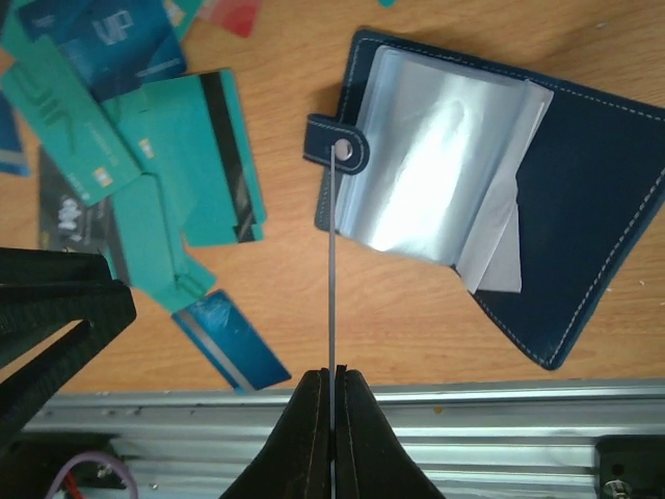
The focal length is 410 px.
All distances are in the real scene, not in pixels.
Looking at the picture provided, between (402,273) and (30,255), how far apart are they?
6.97 inches

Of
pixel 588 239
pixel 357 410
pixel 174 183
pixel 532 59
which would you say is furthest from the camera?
pixel 174 183

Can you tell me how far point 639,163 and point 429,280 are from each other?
0.412ft

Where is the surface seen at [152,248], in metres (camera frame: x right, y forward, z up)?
(-0.117, 0.269, -0.002)

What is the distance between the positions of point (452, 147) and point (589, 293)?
0.265 feet

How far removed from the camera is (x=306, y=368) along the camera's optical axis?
292 millimetres

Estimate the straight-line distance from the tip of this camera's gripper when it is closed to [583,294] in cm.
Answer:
10.5

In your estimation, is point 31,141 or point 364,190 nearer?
point 364,190

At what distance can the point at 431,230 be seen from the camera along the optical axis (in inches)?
8.06

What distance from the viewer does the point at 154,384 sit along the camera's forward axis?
1.105 ft

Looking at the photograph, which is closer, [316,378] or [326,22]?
[316,378]

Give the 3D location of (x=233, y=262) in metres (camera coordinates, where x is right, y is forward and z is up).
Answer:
(-0.062, 0.262, -0.010)

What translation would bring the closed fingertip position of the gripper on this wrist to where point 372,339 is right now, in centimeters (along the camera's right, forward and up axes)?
(2.7, 17.1, -2.7)

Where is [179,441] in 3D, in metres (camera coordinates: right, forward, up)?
(-0.135, 0.364, -0.175)

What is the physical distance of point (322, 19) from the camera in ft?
0.612

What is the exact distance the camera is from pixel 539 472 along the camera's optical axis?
28.7 cm

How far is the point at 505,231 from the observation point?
18.0cm

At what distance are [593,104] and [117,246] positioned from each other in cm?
27.5

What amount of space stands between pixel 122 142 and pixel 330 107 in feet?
0.411

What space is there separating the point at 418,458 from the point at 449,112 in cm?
25.5

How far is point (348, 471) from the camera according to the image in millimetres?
59

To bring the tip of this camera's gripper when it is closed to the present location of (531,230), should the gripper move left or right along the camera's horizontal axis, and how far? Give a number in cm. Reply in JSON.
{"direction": "right", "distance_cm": 8.3}

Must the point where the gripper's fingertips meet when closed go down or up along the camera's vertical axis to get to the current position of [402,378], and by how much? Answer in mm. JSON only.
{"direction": "down", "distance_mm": 56}

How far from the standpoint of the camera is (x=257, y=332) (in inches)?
11.24

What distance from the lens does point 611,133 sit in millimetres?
136

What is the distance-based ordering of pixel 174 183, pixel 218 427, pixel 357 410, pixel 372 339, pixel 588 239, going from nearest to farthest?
pixel 357 410
pixel 588 239
pixel 174 183
pixel 372 339
pixel 218 427
